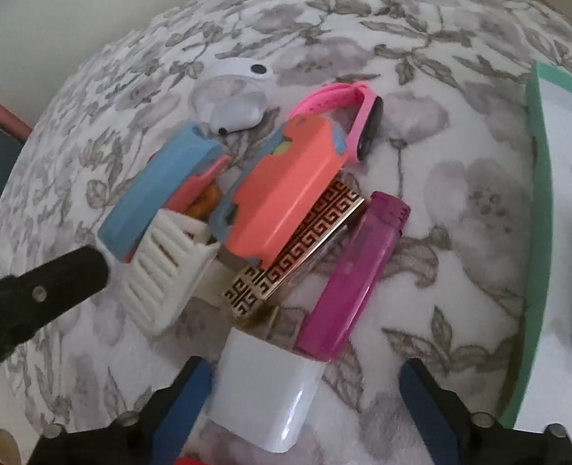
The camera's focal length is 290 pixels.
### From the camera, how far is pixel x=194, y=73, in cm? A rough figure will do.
25 cm

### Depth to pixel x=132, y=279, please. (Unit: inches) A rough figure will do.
5 in

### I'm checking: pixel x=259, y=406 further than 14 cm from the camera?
no

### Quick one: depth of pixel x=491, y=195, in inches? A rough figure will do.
5 in

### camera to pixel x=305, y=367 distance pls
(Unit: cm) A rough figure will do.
10 cm

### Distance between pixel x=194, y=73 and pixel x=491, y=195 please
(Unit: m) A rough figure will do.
0.27 m

